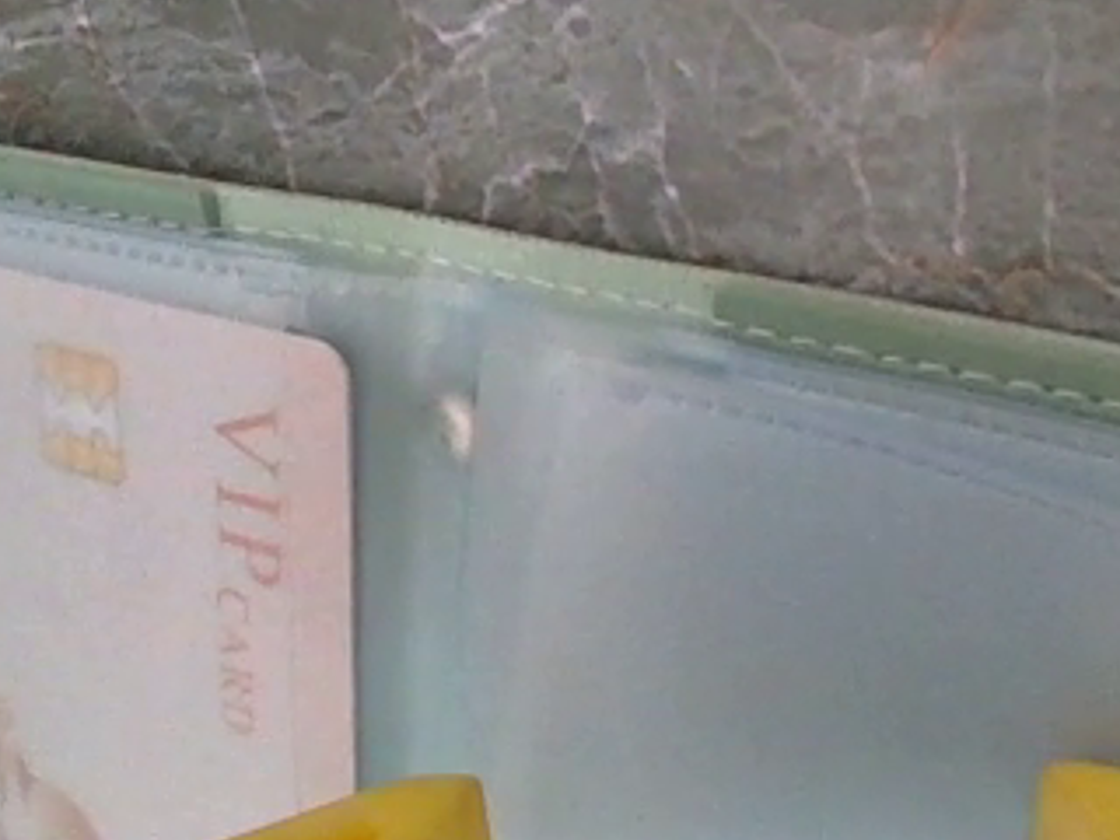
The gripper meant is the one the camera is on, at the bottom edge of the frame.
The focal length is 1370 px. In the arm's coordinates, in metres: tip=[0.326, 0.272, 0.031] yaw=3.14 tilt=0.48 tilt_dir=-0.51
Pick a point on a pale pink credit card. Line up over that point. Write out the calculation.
Pale pink credit card: at (92, 484)
Spot straight below the gripper: (803, 766)
Offset right in the picture ~ -0.063 m
Offset up in the picture ~ 0.015 m
Picture right, in the arm's axes = (cos(yaw), sin(yaw)) = (cos(3.14), sin(3.14)) = (-1.000, 0.002)
Picture up, in the arm's axes = (-sin(yaw), cos(yaw)) = (-0.002, -1.000)
Move = offset right * picture right + offset up * picture up = -0.063 * (-1.000, 0.002) + 0.015 * (-0.002, -1.000) = (0.063, -0.015) m
New position = tip + move = (0.326, 0.272) + (0.063, -0.015) = (0.389, 0.257) m
Length of the move = sqrt(0.063**2 + (-0.015)**2) = 0.065 m
Lined up already (within 0.02 m)? 0.065 >= 0.02, so no
